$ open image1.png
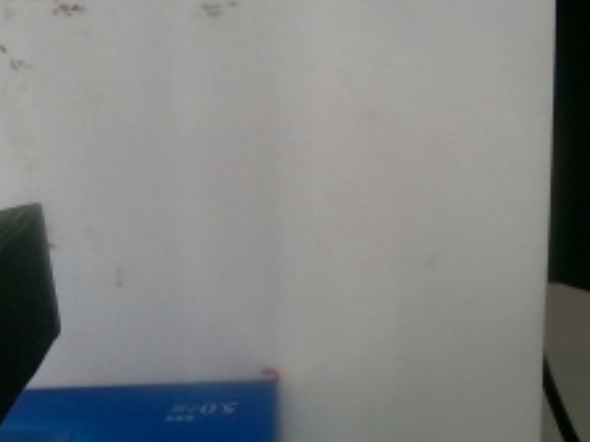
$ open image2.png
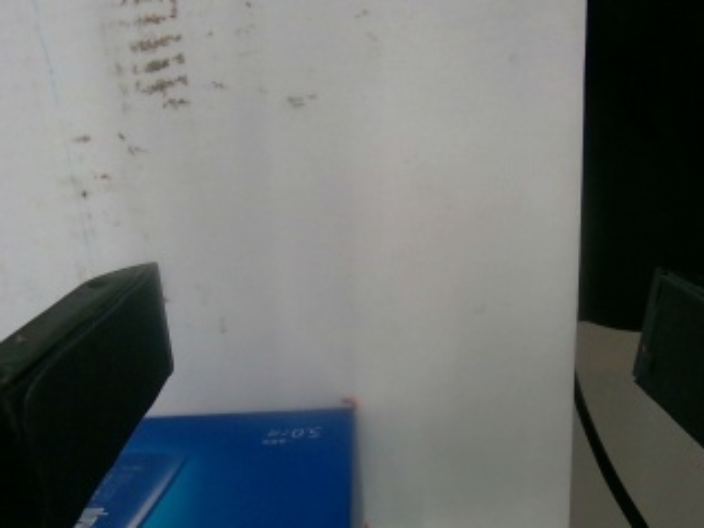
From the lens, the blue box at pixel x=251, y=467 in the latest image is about 25 cm away.
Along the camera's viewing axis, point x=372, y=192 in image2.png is 28 cm out.
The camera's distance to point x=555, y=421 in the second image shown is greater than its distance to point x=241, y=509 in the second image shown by 8 cm.
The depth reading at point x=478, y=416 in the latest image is 31 cm.
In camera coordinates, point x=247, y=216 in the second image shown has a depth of 28 cm.
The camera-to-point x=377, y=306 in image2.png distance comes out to 29 cm.
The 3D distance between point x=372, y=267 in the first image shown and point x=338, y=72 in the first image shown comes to 10 cm.
